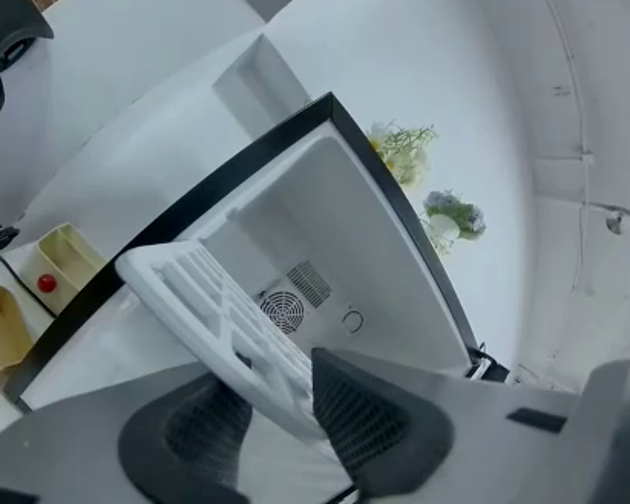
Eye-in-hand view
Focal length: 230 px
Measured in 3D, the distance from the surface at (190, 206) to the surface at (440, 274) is 25 cm.
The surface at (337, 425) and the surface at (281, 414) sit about 3 cm from each other.
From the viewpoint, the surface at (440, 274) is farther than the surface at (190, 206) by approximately 9 cm.
